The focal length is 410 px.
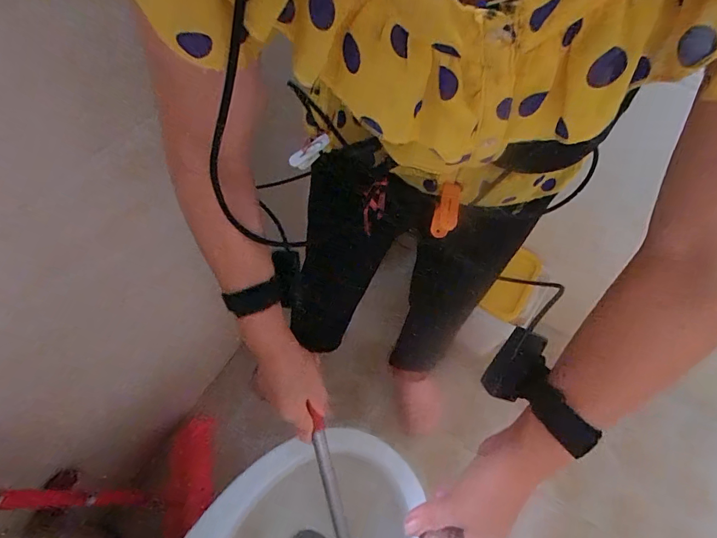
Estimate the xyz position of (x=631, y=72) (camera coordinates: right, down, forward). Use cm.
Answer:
(14.4, -10.4, 21.5)

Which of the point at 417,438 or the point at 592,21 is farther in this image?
the point at 417,438

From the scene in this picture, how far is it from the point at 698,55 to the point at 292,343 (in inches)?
16.16

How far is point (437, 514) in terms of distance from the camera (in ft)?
1.217

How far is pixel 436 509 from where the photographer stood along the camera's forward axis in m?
0.374

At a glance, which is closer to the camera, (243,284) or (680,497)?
(243,284)

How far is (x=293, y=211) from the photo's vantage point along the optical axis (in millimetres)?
662

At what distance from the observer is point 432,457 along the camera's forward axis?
1072 mm

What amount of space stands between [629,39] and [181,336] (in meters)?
0.807

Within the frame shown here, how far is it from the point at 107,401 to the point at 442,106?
0.718m

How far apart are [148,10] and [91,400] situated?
0.641 meters

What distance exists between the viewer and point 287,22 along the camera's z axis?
22.7 centimetres

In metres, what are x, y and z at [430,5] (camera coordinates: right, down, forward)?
(0.038, -0.140, 0.216)

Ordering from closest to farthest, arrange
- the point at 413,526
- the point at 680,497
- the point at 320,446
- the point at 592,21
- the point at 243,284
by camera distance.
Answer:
the point at 592,21 < the point at 413,526 < the point at 243,284 < the point at 320,446 < the point at 680,497

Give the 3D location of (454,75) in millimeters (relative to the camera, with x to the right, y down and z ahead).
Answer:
(58, -116, 244)

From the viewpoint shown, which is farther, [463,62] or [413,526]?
[413,526]

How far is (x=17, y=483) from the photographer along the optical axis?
0.565 metres

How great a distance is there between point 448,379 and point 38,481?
3.083 feet

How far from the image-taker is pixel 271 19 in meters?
0.223

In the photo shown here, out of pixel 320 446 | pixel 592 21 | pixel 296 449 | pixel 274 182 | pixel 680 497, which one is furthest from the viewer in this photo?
pixel 680 497

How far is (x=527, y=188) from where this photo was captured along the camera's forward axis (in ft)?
1.634

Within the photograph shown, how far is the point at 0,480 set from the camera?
0.546 m

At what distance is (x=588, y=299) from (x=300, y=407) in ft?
2.863
